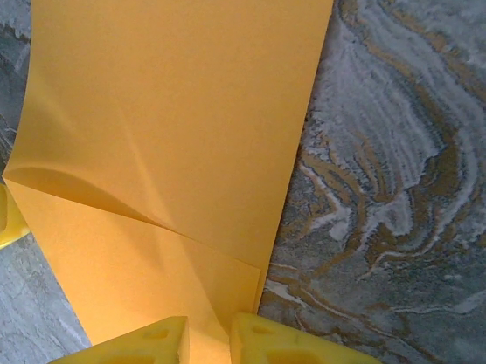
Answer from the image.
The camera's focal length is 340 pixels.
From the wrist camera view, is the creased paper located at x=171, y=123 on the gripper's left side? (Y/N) Y.
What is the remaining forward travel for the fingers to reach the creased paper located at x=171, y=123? 24 mm.
